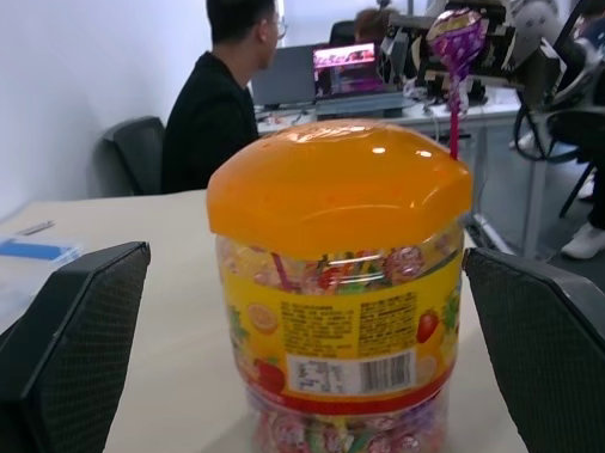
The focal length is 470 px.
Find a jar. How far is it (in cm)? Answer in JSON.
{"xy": [334, 215], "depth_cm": 18.4}
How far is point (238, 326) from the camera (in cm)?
23.3
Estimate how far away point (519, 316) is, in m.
0.08
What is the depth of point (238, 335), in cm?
23.7
